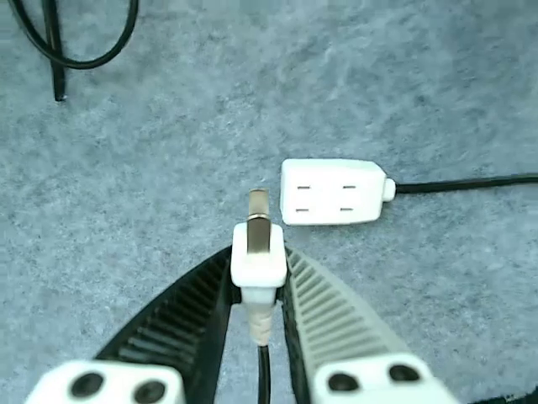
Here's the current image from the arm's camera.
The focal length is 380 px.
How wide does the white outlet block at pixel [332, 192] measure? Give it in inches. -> Looks like 1.3 in.
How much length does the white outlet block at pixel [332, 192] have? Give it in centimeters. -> About 5.8 cm, I think.
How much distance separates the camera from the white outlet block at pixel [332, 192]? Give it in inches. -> Roughly 7.1 in from the viewpoint.
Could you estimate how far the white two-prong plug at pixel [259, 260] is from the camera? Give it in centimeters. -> It's roughly 11.7 cm from the lens.
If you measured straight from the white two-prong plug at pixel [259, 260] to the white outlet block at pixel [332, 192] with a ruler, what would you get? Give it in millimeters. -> They're about 74 mm apart.
